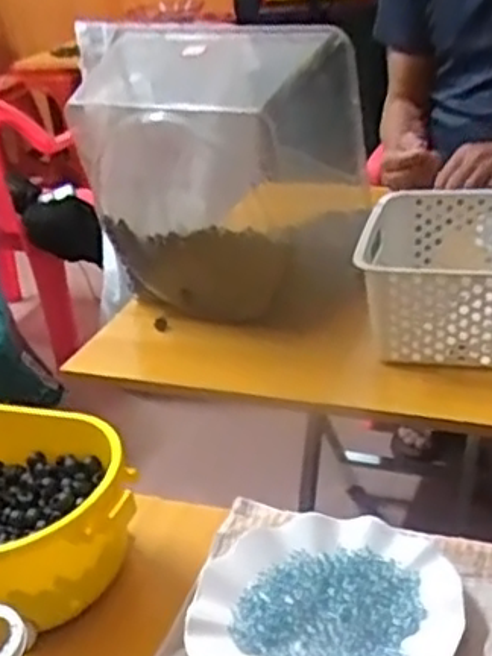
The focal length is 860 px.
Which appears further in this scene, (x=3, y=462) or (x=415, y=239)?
(x=415, y=239)

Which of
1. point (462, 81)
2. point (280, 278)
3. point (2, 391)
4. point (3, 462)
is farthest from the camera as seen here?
point (2, 391)

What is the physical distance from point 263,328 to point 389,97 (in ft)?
2.385

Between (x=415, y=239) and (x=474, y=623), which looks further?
(x=415, y=239)

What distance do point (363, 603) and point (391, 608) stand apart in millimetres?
19

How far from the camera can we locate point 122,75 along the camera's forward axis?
1.065 meters

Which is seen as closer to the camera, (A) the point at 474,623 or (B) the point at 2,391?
(A) the point at 474,623

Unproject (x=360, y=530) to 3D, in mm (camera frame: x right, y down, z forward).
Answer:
(90, 158, 651)

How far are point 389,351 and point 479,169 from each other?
0.383 metres

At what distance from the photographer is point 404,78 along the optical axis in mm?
1516

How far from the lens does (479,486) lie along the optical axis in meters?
1.328

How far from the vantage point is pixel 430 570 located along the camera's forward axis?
23.30 inches

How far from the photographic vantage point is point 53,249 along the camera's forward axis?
1.975m

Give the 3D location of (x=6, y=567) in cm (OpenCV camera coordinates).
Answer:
(-15.9, 15.8, 55.0)

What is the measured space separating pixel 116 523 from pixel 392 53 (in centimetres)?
113.9

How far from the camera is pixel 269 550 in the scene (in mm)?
631

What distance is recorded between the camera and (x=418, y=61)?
149.9 cm

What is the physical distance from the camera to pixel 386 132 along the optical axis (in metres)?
1.575

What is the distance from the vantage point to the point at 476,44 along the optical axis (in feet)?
4.611

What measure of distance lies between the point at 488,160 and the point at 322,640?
779 millimetres

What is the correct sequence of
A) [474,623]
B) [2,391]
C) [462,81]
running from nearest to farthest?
1. [474,623]
2. [462,81]
3. [2,391]

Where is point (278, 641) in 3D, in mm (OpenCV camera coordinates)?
(22, 213, 558)

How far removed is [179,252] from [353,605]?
478mm
